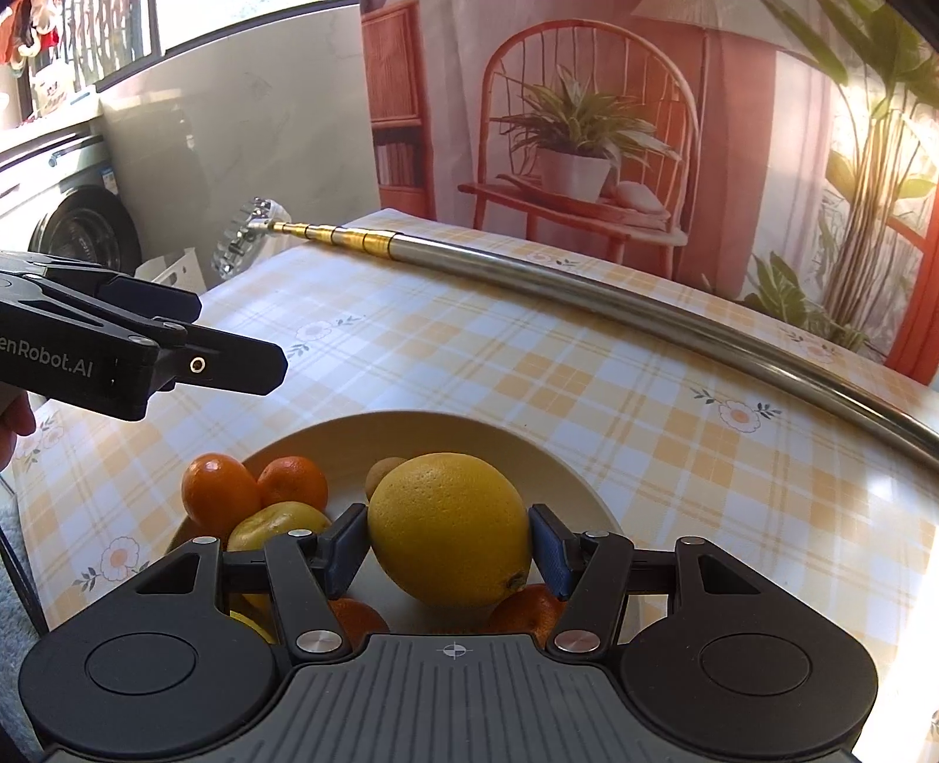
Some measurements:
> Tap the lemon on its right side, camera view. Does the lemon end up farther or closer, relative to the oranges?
closer
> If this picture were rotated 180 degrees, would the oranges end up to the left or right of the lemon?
right
